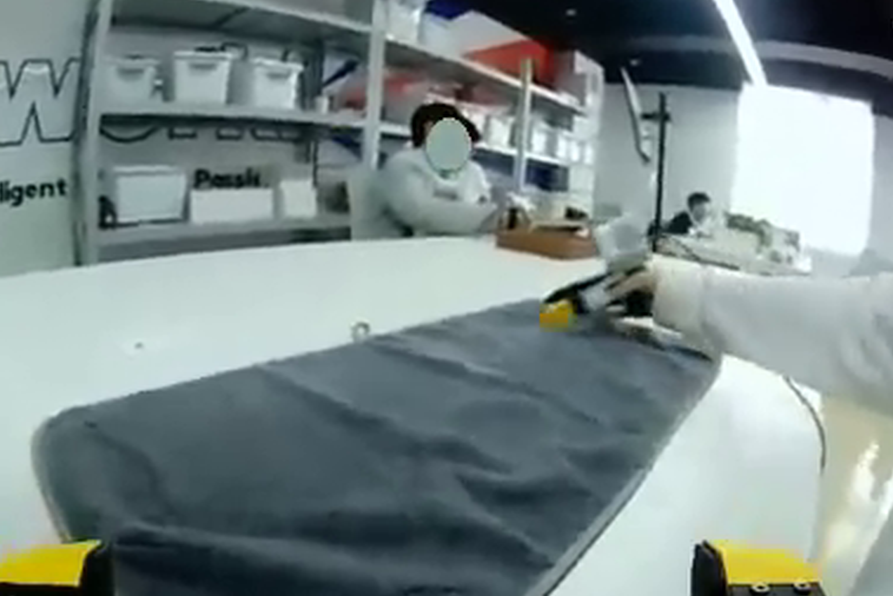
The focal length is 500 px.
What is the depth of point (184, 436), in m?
0.318
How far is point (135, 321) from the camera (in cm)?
57.8
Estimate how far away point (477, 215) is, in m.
1.750
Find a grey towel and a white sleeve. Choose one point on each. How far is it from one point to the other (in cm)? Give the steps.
Grey towel: pixel (333, 521), depth ≈ 25.1 cm
White sleeve: pixel (413, 201), depth ≈ 175.9 cm
Gap across the image ≈ 57.7 cm
Depth gap = 175.9 - 25.1 = 150.8 cm
Straight-line distance = sqrt(gap across the image^2 + depth gap^2) = sqrt(57.7^2 + 150.8^2) = 161.5 cm
